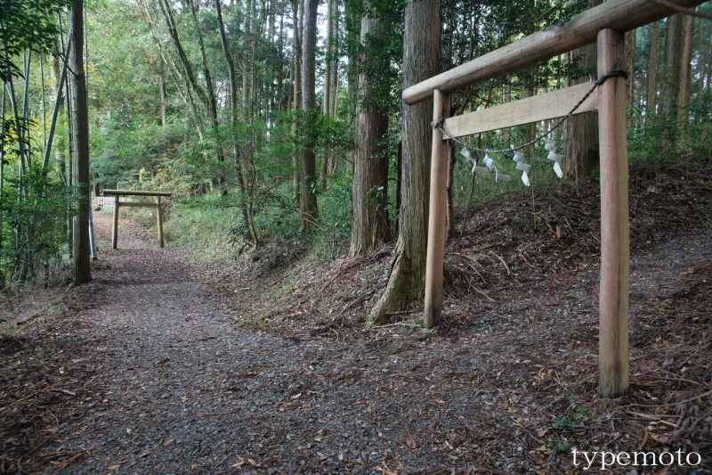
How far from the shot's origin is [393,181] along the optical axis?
7.93 m

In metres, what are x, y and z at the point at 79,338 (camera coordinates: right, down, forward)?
(-3.16, 1.15, 4.55)

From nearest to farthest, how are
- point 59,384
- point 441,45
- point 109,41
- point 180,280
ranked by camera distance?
point 59,384
point 441,45
point 180,280
point 109,41

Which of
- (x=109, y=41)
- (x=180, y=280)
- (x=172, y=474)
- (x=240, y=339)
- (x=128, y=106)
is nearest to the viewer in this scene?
(x=172, y=474)

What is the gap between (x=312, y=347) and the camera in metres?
4.46

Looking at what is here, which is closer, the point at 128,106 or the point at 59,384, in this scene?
the point at 59,384

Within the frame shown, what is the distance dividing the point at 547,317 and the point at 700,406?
1995mm

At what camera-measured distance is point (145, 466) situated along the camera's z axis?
227cm

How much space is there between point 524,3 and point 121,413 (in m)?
6.18

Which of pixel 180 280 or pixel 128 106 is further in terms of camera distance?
pixel 128 106

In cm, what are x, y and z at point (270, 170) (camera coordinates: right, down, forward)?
(-194, -151, 897)

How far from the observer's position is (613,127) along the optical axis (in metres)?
2.49

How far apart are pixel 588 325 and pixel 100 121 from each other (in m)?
23.0

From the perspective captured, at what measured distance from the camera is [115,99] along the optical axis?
2044 cm

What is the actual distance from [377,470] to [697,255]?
4976 millimetres

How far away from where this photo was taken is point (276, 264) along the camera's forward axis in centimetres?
870

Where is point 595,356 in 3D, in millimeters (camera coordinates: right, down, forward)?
(1857, 917, 3080)

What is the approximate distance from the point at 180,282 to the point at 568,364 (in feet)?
26.3

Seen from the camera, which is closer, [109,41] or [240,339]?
[240,339]

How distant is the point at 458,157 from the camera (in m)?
8.55

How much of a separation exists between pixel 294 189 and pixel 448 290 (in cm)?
574

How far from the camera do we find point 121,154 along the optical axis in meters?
17.8

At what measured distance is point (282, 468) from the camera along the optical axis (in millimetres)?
2285
